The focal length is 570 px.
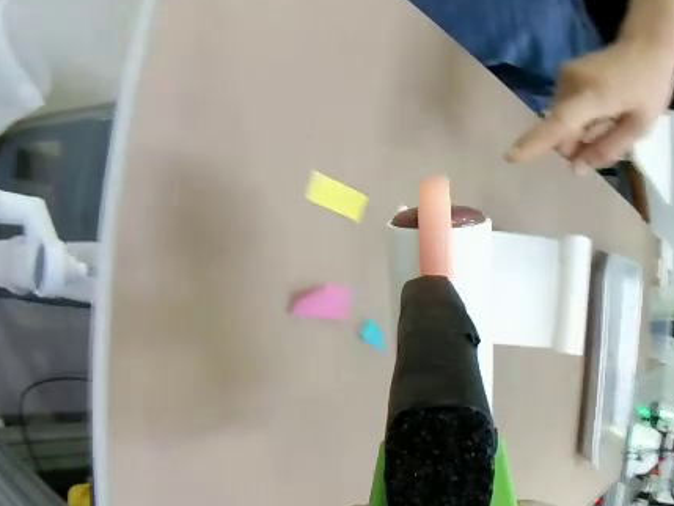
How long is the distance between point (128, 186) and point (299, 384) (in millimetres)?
162

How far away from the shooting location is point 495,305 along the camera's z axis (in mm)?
500

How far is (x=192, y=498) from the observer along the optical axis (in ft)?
0.920

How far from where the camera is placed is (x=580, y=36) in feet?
2.278

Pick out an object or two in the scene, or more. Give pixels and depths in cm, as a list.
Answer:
- lint roller (442, 256): 19.1 cm

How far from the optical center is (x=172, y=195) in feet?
0.900

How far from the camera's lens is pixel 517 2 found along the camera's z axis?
683 mm

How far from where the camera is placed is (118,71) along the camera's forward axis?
43.94 inches

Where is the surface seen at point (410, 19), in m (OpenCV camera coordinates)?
(0.056, -0.188, 0.430)

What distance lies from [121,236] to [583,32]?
675 millimetres

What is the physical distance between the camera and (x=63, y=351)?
1.022m

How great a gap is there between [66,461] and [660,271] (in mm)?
2380

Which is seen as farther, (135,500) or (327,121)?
(327,121)

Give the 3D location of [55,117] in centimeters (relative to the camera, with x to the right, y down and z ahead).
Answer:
(-44.7, -21.8, 81.6)

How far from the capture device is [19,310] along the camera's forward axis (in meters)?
0.958

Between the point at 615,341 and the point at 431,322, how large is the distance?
38.50 inches

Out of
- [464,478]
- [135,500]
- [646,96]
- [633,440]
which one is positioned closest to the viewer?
[464,478]

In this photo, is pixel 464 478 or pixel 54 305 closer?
pixel 464 478
